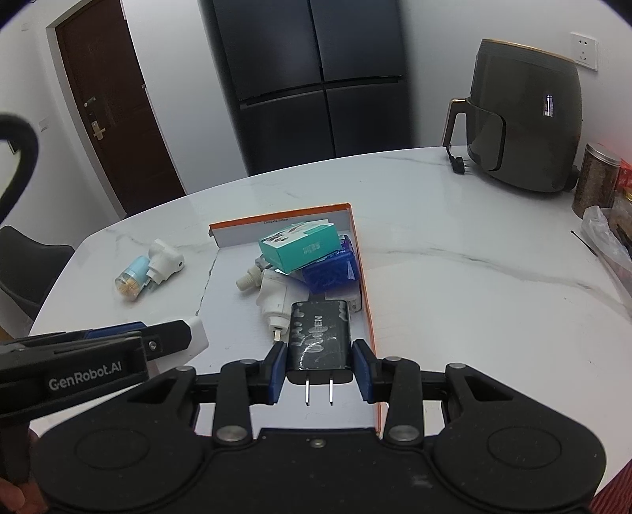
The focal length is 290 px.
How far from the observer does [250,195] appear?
0.62m

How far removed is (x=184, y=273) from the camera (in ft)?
1.52

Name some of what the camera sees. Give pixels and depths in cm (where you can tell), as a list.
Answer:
- black charger [319, 339]: 13.9 cm
- dark chair [27, 269]

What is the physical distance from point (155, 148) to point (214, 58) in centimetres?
130.4

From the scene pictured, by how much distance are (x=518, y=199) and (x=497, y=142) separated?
4.70 inches

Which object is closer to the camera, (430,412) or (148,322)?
(430,412)

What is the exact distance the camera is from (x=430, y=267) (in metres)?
0.39

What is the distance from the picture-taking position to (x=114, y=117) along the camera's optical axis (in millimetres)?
1701

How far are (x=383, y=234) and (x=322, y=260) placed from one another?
17.6 cm

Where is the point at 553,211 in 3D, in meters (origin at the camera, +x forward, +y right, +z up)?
(0.432, 0.464, 0.132)

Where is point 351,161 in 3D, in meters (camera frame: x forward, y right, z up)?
(0.663, 0.080, 0.279)

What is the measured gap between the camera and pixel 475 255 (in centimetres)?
38.9

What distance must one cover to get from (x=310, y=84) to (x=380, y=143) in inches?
18.85

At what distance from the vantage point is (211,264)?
469 mm

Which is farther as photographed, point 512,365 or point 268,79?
point 268,79

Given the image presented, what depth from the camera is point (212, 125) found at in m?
1.20

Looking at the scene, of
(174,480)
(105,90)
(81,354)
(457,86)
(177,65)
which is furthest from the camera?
(105,90)

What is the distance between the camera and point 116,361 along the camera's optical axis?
9.1 centimetres
